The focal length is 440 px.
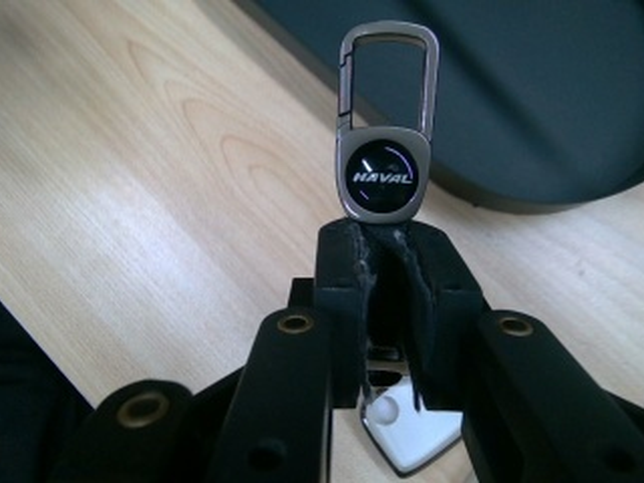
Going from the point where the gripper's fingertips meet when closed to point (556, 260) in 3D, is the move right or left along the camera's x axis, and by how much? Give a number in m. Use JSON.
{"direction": "right", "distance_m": 0.098}

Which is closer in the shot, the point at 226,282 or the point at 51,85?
the point at 226,282

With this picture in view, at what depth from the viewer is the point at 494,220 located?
20.9cm

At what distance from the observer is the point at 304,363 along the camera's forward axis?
64 millimetres

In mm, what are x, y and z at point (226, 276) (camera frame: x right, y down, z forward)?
(-47, 17, 219)

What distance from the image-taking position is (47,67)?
24.1cm

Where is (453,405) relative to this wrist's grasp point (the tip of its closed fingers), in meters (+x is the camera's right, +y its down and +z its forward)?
(0.010, 0.024, -0.032)

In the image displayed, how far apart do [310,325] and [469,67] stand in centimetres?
19.1

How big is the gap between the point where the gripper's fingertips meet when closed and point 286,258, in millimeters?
110

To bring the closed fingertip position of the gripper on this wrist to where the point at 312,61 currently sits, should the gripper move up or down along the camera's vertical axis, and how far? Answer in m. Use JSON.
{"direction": "up", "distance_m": 0.091}

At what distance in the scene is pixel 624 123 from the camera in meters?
0.205

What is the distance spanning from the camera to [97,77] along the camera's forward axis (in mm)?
237

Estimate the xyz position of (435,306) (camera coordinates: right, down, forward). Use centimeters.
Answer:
(2.0, 1.1, 7.5)

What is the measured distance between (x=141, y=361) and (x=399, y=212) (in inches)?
7.11

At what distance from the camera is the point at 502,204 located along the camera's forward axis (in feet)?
0.633

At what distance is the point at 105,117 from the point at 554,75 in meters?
0.231

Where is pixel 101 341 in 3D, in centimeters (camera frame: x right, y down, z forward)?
(-10.9, 4.9, 22.1)

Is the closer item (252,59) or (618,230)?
(618,230)

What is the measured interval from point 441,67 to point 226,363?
0.596 ft

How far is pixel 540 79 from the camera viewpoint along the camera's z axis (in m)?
0.212

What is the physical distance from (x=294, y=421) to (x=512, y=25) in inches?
9.13

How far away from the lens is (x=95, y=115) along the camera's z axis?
0.235m

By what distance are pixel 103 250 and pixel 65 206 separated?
0.104ft

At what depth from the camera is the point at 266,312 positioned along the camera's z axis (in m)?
0.215

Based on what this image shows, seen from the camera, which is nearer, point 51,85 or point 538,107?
point 538,107
